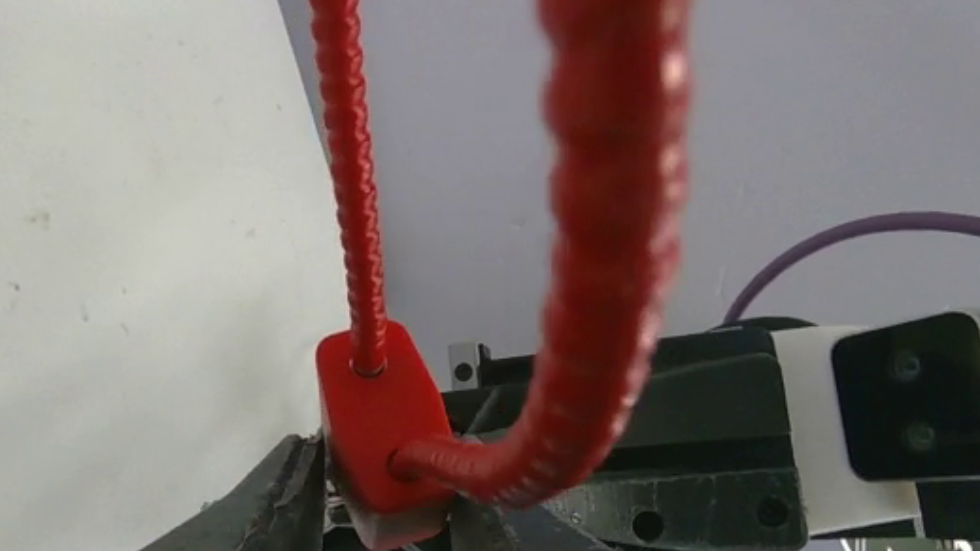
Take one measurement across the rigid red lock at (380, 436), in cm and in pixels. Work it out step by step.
Actual size ≈ 2.0 cm
Endpoints: (328, 450), (445, 420)
Size in the image = √((445 - 328)² + (450 - 420)²) = 121 px
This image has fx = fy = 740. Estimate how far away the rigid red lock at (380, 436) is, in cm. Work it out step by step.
Depth = focal length · actual size / size in the image = 740 · 2.0 / 121 = 12.2 cm
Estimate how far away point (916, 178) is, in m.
0.65
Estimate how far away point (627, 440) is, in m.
0.19
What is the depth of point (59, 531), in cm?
32.5
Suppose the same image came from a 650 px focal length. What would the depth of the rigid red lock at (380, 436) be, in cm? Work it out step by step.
Depth = focal length · actual size / size in the image = 650 · 2.0 / 121 = 10.7 cm
